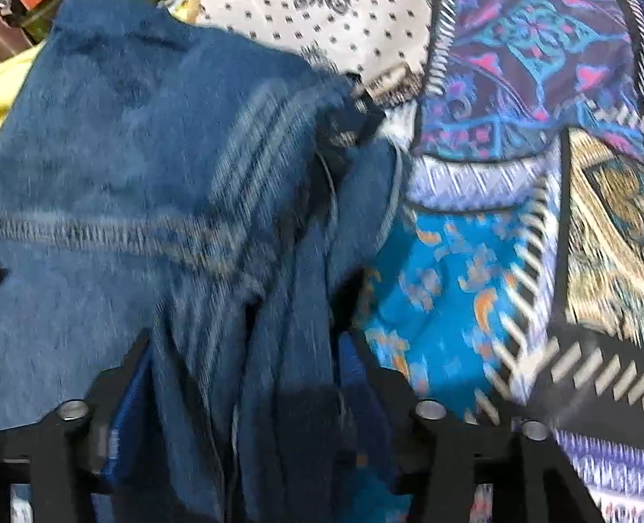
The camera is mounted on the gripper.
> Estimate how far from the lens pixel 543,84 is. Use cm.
Around 18.9 cm
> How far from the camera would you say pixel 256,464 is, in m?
Around 0.102 m
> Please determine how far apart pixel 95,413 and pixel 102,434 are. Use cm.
Around 0.7 cm
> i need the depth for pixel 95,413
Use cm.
Around 6.7 cm
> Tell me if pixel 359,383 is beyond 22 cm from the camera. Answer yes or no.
No
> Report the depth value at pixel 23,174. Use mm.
Around 134 mm
